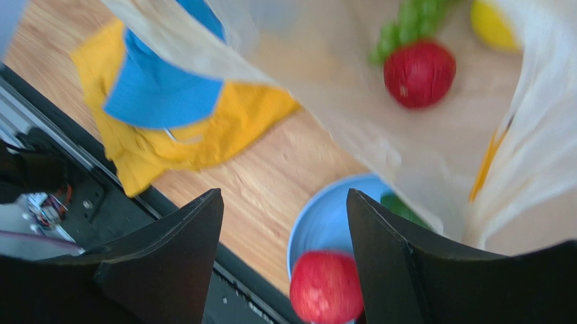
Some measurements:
the grapes at pixel (x=406, y=23) forward separation from fingertips along the gripper's pointing direction:
21.1 cm
end effector tip to the red fruit at pixel (x=420, y=73) distance:
19.3 cm
the grapes at pixel (x=406, y=23) left-right relation to gripper:
right
